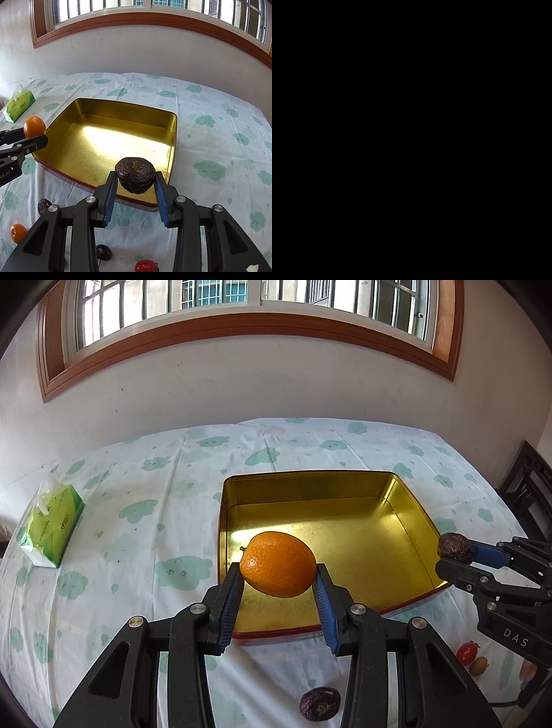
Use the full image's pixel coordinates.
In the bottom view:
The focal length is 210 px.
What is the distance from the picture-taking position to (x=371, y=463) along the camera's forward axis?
1.217 feet

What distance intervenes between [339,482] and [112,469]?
1.438 feet

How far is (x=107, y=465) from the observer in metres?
0.350

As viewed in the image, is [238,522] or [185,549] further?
[238,522]

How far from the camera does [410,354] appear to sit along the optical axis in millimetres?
450

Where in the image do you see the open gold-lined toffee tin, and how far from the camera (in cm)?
(345,483), 26.4 cm

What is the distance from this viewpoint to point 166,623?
69mm

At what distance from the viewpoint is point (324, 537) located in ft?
0.818

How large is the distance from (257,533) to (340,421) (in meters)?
0.393

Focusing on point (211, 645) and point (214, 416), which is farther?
point (214, 416)

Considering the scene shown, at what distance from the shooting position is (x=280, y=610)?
0.187 meters

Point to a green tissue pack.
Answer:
(52,528)

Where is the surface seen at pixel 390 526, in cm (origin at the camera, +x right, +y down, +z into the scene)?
(15.4, 1.8, 26.3)

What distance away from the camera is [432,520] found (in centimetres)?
27.5

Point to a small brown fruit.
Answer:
[479, 665]

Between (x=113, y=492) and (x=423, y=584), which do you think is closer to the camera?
(x=423, y=584)

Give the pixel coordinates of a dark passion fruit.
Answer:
[320, 704]

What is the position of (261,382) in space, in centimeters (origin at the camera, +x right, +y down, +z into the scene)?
(-4.6, -36.2, 50.7)

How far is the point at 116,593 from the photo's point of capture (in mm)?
178

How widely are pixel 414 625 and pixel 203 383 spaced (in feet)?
2.071

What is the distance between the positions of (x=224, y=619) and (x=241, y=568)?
0.037m
